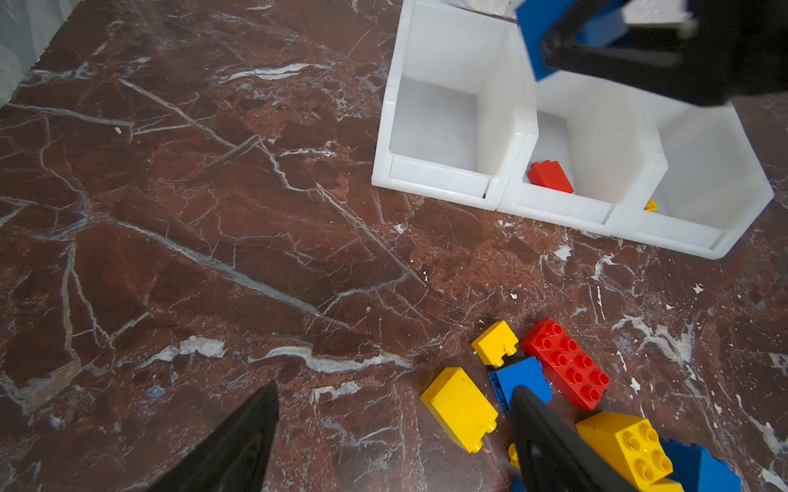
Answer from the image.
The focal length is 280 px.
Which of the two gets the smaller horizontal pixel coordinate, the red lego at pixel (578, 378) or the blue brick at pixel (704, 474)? The red lego
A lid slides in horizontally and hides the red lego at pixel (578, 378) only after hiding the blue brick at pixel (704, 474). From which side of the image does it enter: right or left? Right
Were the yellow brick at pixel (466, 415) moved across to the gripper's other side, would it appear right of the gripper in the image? No
